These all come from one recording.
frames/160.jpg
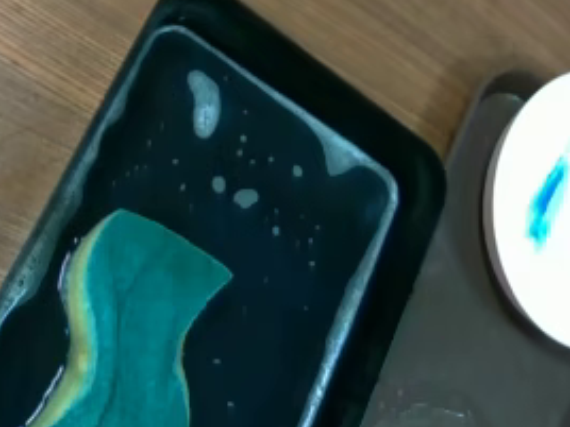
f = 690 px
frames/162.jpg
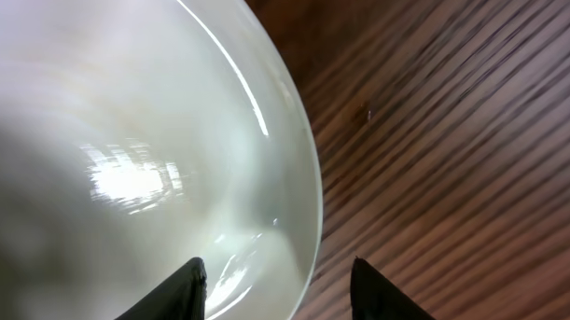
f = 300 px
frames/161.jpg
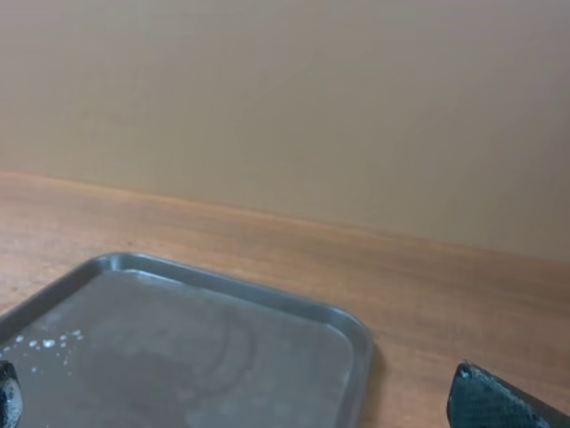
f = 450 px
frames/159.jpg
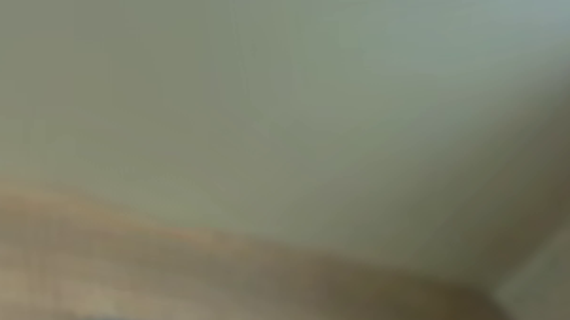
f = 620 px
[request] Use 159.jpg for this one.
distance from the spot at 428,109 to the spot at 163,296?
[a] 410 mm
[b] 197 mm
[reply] [a]
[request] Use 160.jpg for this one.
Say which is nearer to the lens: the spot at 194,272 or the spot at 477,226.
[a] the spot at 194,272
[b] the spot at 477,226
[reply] [a]
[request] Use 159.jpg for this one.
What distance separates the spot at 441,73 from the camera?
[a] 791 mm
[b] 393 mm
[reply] [a]
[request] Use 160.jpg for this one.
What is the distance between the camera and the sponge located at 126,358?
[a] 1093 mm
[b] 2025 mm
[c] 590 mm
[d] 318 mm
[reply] [d]
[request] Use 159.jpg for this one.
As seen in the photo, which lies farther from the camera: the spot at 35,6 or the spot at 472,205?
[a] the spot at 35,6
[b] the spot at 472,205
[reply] [b]
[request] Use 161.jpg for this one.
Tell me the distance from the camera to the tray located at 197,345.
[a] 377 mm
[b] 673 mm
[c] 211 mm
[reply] [a]
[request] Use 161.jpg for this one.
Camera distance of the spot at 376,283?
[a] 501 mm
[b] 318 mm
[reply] [a]
